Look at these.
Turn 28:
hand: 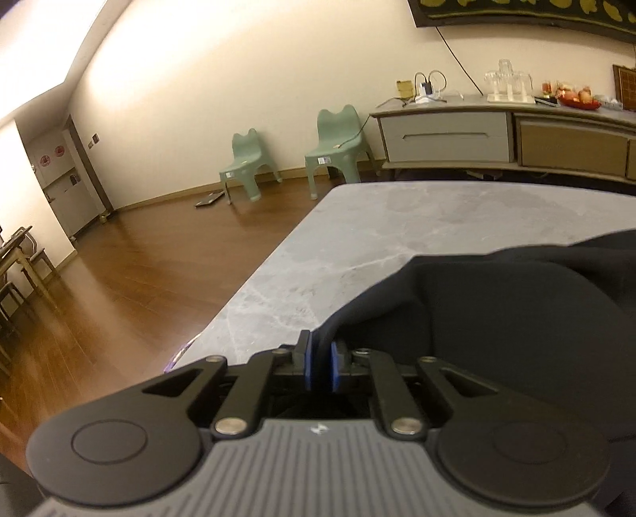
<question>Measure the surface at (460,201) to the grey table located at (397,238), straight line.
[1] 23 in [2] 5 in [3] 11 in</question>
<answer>2</answer>
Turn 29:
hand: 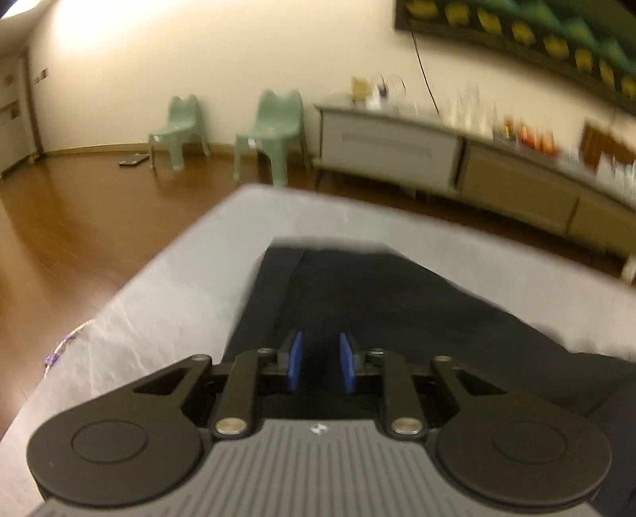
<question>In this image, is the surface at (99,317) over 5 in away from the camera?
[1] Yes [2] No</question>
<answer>1</answer>
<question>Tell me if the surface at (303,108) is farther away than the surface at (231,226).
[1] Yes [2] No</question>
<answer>1</answer>
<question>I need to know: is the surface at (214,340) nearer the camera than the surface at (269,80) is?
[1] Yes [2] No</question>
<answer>1</answer>
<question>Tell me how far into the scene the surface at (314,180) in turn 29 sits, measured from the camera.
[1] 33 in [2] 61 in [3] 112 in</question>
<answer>2</answer>
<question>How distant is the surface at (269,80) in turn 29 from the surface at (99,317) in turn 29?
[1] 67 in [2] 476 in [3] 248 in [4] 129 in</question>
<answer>1</answer>
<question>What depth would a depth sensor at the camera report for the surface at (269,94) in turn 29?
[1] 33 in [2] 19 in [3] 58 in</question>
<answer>3</answer>
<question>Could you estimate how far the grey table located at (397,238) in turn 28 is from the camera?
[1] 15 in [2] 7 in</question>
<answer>1</answer>
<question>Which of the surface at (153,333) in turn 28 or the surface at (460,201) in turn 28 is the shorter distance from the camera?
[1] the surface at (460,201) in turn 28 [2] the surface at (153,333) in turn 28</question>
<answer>1</answer>
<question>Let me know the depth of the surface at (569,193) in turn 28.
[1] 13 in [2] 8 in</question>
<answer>1</answer>
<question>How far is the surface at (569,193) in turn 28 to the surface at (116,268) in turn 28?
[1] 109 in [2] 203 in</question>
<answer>1</answer>
